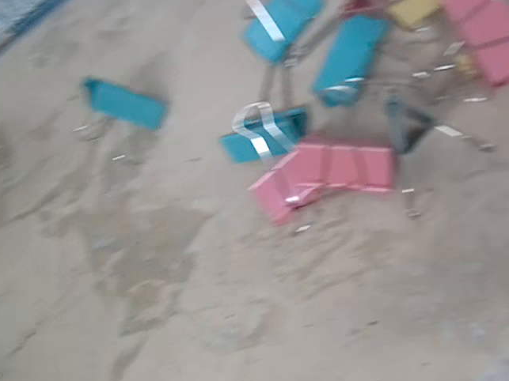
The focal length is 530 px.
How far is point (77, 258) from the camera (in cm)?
39.0
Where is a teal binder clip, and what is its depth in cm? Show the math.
Position in the image: (113, 99)
Endpoints: (88, 92), (164, 117)
Apparent size = sqrt((164 - 88)^2 + (117 - 92)^2) = 80 px
Physical size ≈ 5.2 cm
Depth = focal length * physical size / apparent size = 530 * 5.2 / 80 = 34.5 cm
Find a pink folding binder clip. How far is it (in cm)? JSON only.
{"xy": [503, 53], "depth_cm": 26.0}
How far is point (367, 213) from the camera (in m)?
0.30
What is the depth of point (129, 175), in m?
0.39
